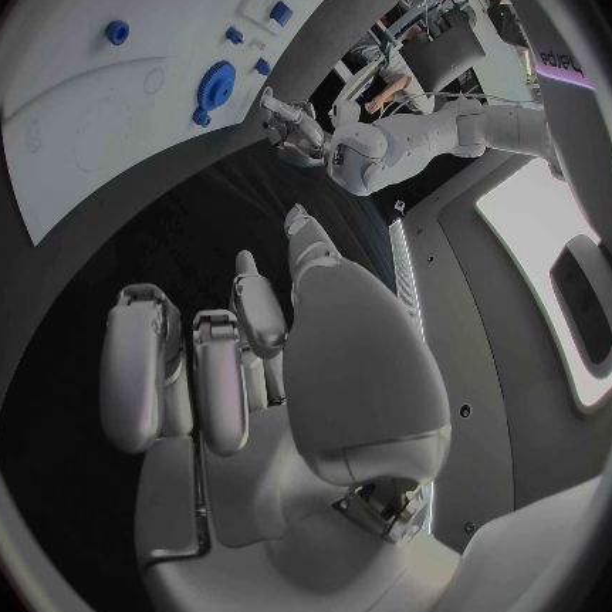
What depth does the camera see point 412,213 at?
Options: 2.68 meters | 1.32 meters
2.68 meters
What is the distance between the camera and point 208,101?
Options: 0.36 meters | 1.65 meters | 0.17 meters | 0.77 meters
0.17 meters
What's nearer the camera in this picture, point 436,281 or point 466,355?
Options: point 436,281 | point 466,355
point 466,355
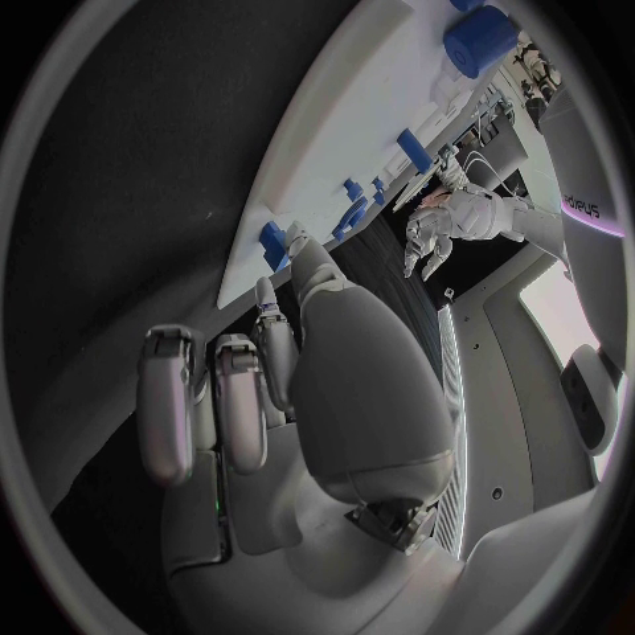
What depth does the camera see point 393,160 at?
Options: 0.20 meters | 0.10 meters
0.20 meters
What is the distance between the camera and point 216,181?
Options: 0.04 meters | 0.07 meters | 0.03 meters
0.07 meters
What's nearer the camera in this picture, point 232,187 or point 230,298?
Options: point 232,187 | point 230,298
point 232,187
